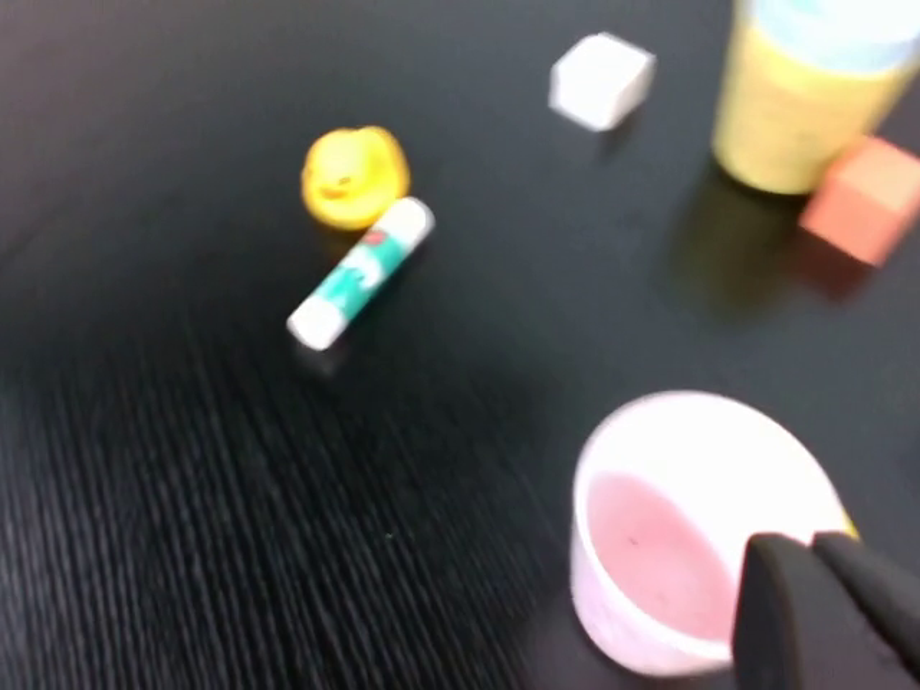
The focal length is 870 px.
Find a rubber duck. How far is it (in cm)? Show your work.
Location: (355, 168)
Opposite edges: (302, 178), (408, 178)
Size in pixels = 408 − 302 = 106 px
True size ≈ 5.3 cm
Depth = focal length × true size ÷ size in pixels = 870 × 5.3 ÷ 106 = 43.5 cm
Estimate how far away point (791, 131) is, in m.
0.401
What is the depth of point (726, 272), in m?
0.429
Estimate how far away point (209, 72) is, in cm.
48.4
